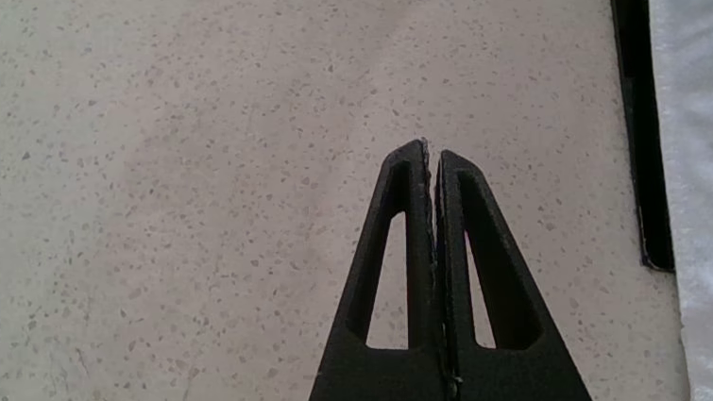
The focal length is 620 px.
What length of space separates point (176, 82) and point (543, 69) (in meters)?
0.225

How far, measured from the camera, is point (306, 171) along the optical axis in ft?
1.119

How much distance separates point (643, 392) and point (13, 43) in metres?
0.407

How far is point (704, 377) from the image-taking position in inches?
11.52

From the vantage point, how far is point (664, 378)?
0.293 metres

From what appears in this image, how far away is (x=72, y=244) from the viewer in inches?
12.57

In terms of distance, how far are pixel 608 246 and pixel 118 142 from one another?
0.274 metres

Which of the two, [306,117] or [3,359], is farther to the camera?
[306,117]

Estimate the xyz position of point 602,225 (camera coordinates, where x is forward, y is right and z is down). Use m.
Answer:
(0.329, 0.132, 0.013)

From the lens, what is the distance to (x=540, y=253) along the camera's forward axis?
1.052 ft

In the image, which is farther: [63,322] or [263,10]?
[263,10]

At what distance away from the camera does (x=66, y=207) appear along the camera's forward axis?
0.329 metres

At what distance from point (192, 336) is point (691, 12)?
1.185ft

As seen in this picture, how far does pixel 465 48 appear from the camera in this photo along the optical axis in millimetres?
388

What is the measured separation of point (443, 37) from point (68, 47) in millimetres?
234

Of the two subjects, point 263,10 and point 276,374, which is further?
point 263,10

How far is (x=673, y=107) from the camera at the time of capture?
359mm

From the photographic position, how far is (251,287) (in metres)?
0.310

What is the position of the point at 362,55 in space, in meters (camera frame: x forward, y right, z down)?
(0.383, 0.004, -0.091)

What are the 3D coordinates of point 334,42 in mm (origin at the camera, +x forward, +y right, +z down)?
(387, -14, -100)

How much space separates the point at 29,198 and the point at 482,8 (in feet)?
0.975
